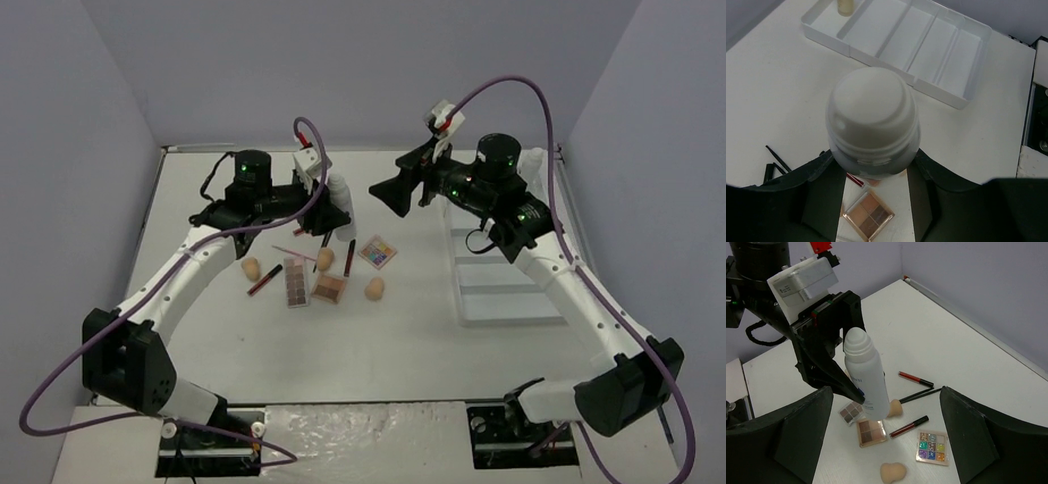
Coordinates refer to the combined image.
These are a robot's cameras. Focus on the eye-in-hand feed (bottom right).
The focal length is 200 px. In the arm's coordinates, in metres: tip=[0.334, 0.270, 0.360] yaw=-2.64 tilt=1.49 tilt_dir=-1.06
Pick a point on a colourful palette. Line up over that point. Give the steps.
Colourful palette: at (931, 447)
Going straight down, the gripper lands at: (907, 467)
Error right in the image ≈ 0.057 m
Error up in the image ≈ 0.037 m
Image right, in the arm's axes = (cos(yaw), sin(yaw)) = (cos(-2.64), sin(-2.64)) = (-0.877, -0.481)
Image up, in the arm's axes = (-sin(yaw), cos(yaw)) = (0.481, -0.877)
Move = error right * image right + error up * image up = 0.057 * (-0.877, -0.481) + 0.037 * (0.481, -0.877) = (-0.032, -0.060) m
Goal = tip + move = (0.334, 0.270) + (-0.032, -0.060) = (0.302, 0.210) m
Distance to move = sqrt((-0.032)^2 + (-0.060)^2) = 0.068 m
Lined up already (within 0.02 m)? 0.068 >= 0.02, so no
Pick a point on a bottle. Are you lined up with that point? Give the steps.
Bottle: at (868, 374)
Going straight down, the gripper lands at: (907, 467)
Error right in the image ≈ -0.028 m
Error up in the image ≈ 0.054 m
Image right, in the arm's axes = (cos(yaw), sin(yaw)) = (cos(-2.64), sin(-2.64)) = (-0.877, -0.481)
Image up, in the arm's axes = (-sin(yaw), cos(yaw)) = (0.481, -0.877)
Move = error right * image right + error up * image up = -0.028 * (-0.877, -0.481) + 0.054 * (0.481, -0.877) = (0.051, -0.034) m
Goal = tip + move = (0.334, 0.270) + (0.051, -0.034) = (0.385, 0.236) m
Distance to move = sqrt(0.051^2 + (-0.034)^2) = 0.061 m
Lined up (within 0.02 m)? 0.061 >= 0.02, so no
